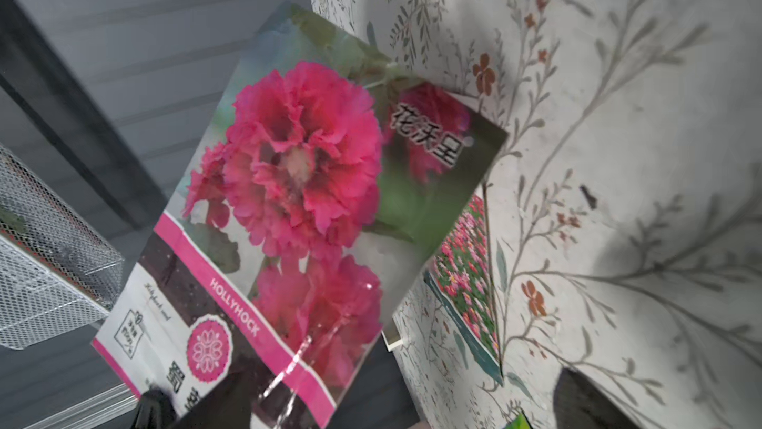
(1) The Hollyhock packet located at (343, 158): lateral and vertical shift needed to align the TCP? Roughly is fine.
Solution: 0.02 m left and 0.04 m up
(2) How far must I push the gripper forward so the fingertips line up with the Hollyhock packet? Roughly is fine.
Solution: approx. 0.06 m
